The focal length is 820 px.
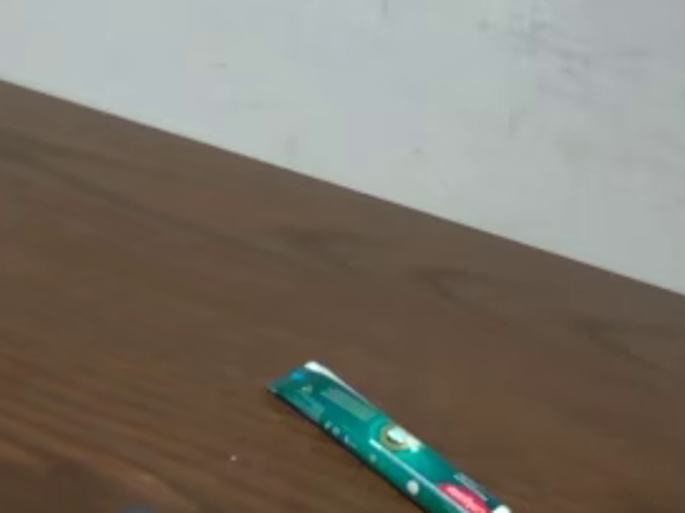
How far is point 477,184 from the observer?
616 mm

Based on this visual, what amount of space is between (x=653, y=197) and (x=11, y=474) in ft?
1.58

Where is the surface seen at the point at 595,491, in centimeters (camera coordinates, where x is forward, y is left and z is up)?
(39.6, -12.6, -11.7)

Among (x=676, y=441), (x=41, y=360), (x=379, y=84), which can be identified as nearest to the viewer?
(x=41, y=360)

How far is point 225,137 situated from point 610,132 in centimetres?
27.9

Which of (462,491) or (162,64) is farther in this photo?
(162,64)

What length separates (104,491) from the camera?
31.2cm

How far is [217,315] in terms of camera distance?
1.430ft

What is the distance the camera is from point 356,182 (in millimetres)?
625

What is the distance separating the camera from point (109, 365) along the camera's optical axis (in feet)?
1.24

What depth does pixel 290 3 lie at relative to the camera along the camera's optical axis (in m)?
0.57

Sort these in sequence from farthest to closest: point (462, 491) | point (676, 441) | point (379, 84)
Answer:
point (379, 84) > point (676, 441) > point (462, 491)

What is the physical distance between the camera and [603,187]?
1.988ft

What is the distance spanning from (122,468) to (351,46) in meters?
0.36

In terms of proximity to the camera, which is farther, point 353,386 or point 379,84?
point 379,84

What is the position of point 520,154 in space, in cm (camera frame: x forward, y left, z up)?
(60.1, -12.9, 7.3)

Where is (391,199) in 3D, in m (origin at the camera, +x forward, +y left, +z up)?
(0.629, -0.038, 0.042)

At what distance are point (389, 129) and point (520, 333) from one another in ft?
0.61

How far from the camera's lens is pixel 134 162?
564 millimetres

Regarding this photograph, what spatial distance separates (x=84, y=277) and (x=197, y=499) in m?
0.16

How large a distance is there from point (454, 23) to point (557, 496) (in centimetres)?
32.8

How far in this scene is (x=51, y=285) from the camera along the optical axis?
0.42 metres

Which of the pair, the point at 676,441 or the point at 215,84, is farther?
the point at 215,84
